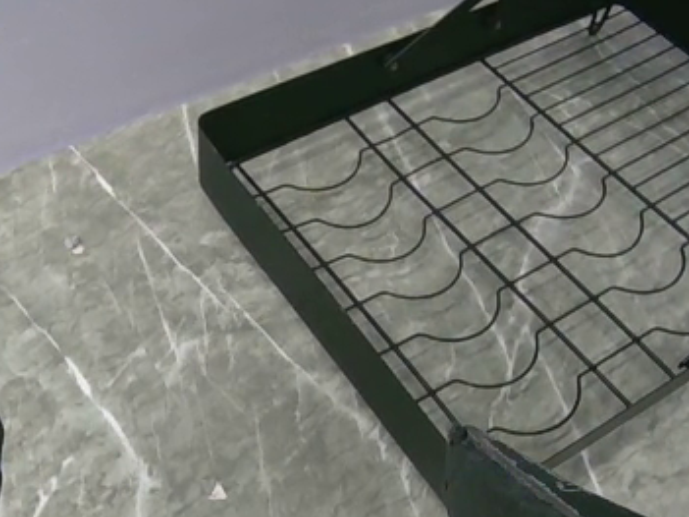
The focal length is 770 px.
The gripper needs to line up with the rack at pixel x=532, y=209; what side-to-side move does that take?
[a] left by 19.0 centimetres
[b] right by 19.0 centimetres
b
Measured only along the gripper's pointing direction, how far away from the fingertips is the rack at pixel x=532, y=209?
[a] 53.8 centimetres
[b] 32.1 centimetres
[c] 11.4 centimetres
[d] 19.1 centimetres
b
